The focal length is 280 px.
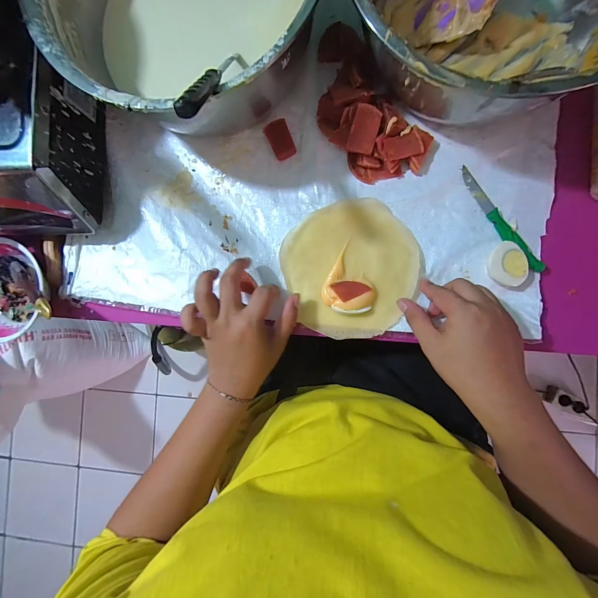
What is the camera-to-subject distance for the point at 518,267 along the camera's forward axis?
1.059 feet

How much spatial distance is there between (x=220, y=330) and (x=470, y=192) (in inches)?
13.44

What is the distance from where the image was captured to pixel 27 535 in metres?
1.20

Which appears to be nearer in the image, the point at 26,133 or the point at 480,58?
the point at 26,133

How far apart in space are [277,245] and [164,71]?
26.2 centimetres

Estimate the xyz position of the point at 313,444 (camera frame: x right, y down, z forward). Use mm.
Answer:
(15, 148, 289)

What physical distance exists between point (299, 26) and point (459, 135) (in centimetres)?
22.4

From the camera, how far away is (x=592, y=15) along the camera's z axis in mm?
315

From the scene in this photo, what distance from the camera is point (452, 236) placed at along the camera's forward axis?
0.35 m

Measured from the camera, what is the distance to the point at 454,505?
0.21m

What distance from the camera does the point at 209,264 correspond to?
1.233ft

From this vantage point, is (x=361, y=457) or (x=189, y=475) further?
(x=189, y=475)

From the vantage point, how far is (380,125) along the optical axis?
1.090 feet

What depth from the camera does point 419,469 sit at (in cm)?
25.5

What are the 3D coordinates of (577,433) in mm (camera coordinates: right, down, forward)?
(907, 437, 923)

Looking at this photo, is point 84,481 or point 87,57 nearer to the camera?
point 87,57

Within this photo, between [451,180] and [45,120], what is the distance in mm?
460

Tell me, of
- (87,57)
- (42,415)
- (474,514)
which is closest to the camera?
(474,514)

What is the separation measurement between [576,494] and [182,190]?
1.770ft

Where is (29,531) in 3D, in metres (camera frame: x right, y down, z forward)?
(-1.140, 0.986, 1.202)

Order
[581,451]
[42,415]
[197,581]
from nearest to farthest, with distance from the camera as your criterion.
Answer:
1. [197,581]
2. [581,451]
3. [42,415]

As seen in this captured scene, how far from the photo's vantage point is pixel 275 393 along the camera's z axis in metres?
0.41

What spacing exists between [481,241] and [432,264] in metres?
0.06
